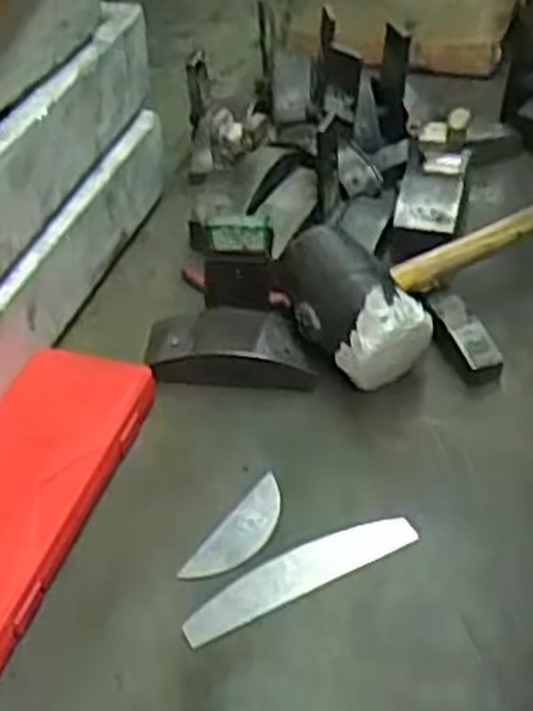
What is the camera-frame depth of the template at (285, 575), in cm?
55.3
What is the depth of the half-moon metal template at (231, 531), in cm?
57.9
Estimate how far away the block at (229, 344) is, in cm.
69.8
